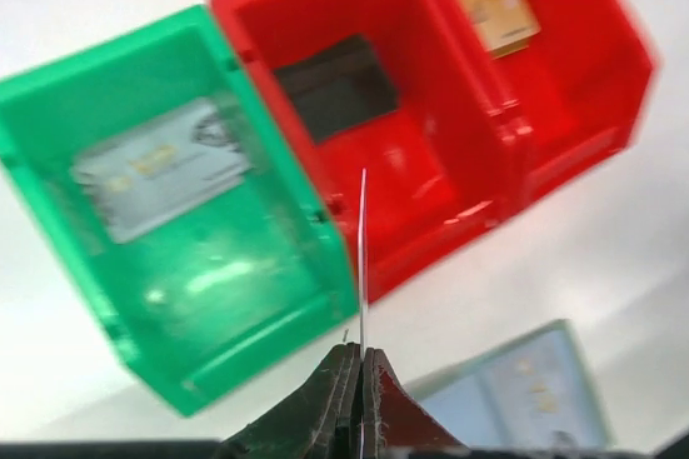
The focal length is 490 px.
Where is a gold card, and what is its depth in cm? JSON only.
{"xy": [499, 20], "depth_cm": 35.4}
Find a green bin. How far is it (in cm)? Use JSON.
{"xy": [213, 283], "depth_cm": 30.8}
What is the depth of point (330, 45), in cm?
33.0
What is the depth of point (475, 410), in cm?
33.9
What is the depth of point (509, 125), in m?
0.281
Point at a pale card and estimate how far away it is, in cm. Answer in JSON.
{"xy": [163, 168], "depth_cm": 30.0}
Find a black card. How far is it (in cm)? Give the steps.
Location: (338, 86)
Edge pixels: (321, 51), (354, 127)
Apparent span = sqrt((354 - 321)**2 + (127 - 51)**2) = 83 px
Real span ~ 5.5 cm
Distance = focal length * real span / apparent span = 490 * 5.5 / 83 = 32.5 cm
